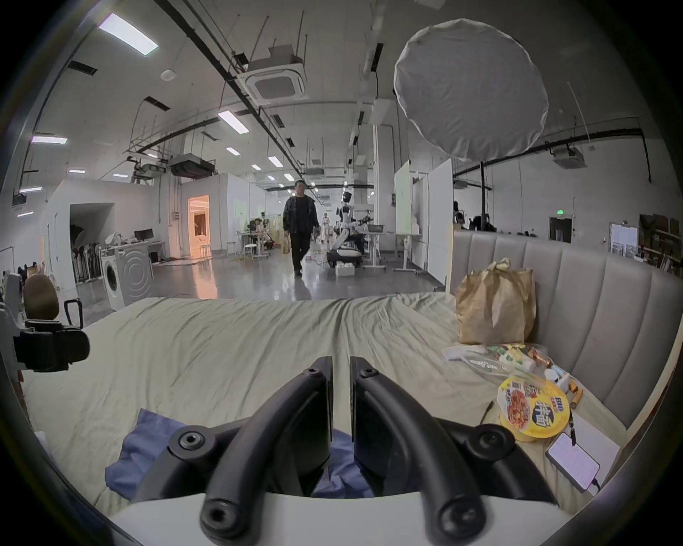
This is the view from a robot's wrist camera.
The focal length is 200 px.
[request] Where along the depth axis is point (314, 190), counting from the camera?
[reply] 6.83 m
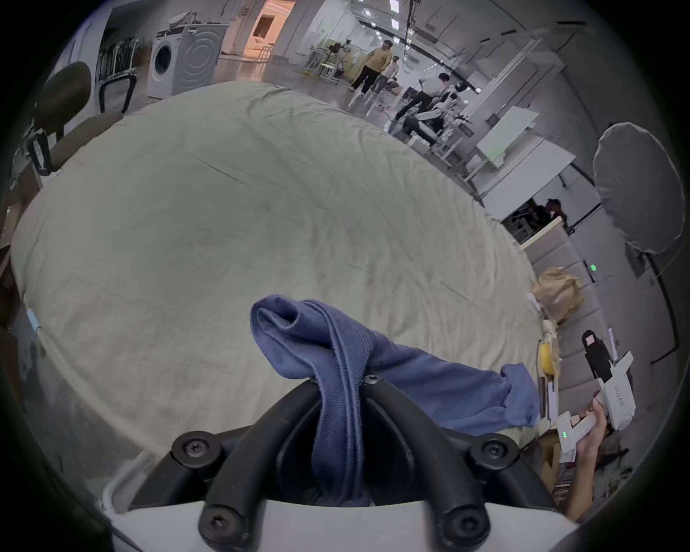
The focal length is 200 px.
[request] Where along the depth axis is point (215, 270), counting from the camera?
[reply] 0.20 m
